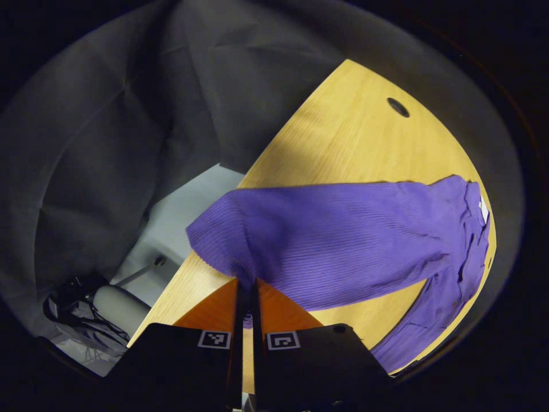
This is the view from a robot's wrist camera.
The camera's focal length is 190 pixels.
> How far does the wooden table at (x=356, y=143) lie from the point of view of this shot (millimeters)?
The camera is 191mm from the wooden table at (x=356, y=143).
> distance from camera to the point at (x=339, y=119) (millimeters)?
Roughly 196mm from the viewpoint.
